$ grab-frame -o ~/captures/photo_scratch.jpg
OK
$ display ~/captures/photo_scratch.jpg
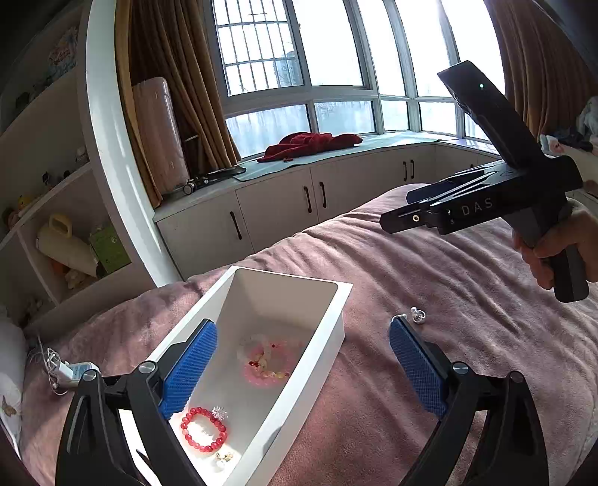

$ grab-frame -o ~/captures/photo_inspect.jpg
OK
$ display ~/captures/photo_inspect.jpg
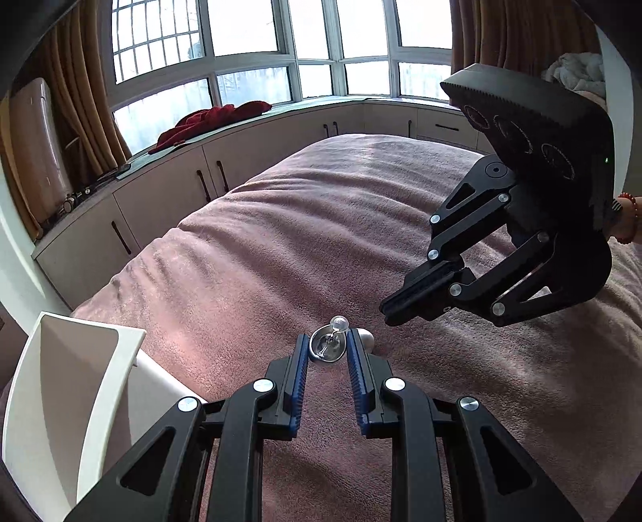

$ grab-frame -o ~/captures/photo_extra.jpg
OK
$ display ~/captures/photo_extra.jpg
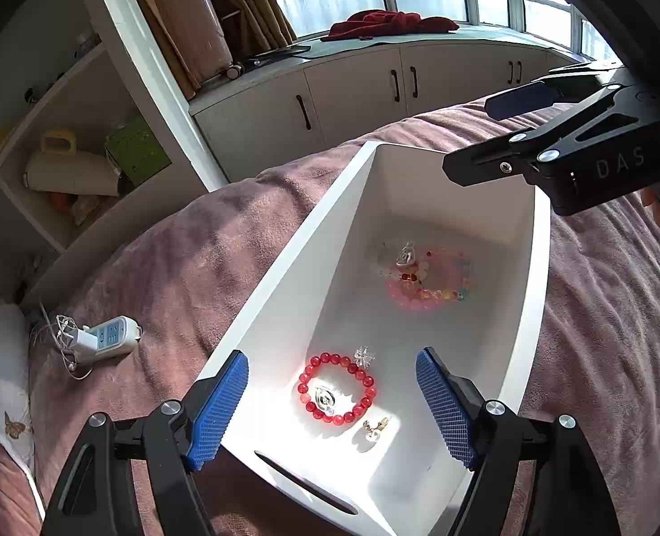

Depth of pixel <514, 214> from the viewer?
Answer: 22 cm
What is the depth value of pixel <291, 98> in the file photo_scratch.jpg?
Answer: 133 cm
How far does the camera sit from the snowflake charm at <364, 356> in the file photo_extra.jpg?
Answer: 24 cm
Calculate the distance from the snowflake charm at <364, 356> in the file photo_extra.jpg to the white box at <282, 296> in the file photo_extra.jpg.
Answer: 10 cm
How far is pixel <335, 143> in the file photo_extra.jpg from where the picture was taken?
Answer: 91 cm
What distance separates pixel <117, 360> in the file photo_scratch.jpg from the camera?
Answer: 31 cm
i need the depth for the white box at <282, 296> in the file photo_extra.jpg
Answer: 20 cm
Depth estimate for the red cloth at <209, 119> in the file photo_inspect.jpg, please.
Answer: 83 cm
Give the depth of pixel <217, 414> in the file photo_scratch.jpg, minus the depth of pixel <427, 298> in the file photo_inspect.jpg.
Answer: 10 cm
